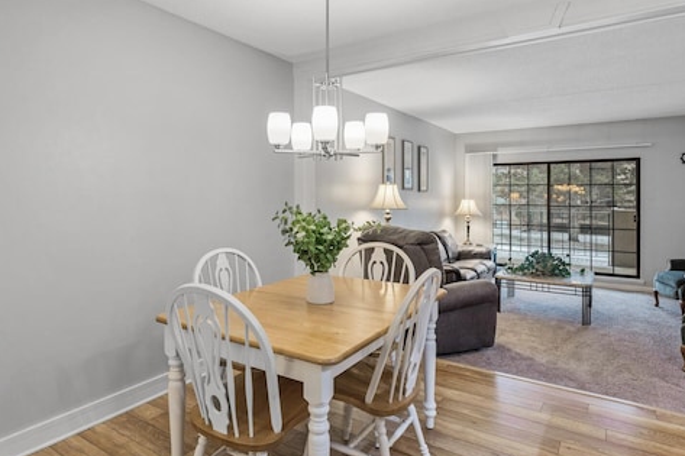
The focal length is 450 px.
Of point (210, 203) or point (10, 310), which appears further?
point (210, 203)

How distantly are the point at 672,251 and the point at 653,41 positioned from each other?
4257mm

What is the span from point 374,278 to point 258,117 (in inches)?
61.5

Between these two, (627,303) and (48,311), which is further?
(627,303)

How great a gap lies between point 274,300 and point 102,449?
1.15 m

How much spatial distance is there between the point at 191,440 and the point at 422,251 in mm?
2209

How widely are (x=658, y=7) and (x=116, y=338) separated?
3563 mm

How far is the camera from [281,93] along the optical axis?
147 inches

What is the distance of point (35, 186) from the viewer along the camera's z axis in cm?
214

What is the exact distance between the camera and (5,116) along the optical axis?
2004 mm

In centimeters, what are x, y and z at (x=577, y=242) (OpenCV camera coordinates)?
(368, 21, 737)

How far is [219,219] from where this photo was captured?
10.5ft

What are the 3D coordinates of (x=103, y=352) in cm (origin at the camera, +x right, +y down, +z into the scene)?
(-138, 71, 251)

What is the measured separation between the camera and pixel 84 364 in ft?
7.93

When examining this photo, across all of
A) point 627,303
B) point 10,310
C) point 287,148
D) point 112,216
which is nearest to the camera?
point 10,310

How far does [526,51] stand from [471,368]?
8.28 ft

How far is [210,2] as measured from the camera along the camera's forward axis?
2607 mm

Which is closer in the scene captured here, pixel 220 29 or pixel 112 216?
pixel 112 216

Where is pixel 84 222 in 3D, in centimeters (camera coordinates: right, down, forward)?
(-142, -3, 236)

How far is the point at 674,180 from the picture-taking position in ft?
21.5

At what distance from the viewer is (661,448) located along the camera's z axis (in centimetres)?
242

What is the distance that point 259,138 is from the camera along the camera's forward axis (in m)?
3.50

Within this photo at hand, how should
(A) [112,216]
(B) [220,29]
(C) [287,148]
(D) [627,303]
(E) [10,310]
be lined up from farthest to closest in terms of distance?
1. (D) [627,303]
2. (C) [287,148]
3. (B) [220,29]
4. (A) [112,216]
5. (E) [10,310]
